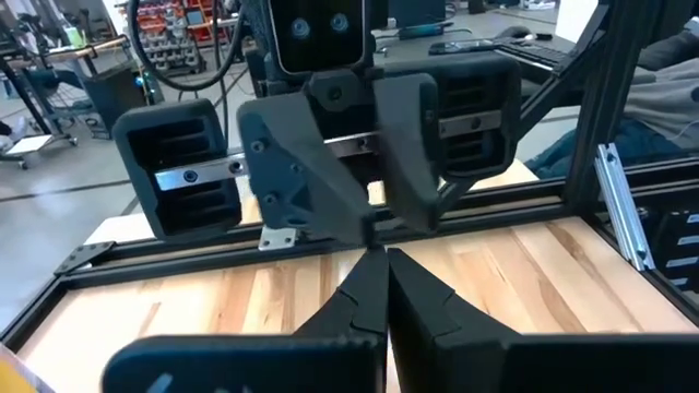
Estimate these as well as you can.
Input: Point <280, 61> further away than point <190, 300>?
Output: nope
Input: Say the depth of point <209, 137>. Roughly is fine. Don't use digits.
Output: six inches
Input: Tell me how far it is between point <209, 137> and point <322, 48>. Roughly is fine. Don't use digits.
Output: three inches
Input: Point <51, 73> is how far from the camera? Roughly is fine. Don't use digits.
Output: one hundred twenty-eight inches
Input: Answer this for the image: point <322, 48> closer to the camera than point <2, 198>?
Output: yep
